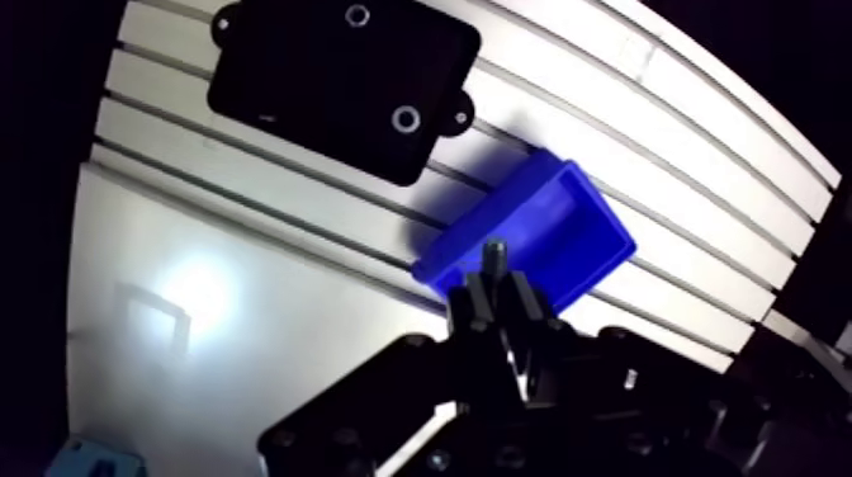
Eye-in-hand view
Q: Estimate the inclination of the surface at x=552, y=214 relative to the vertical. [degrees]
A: 89
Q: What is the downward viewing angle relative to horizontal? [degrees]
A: 67
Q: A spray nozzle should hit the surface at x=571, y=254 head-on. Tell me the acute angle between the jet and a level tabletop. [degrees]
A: 5
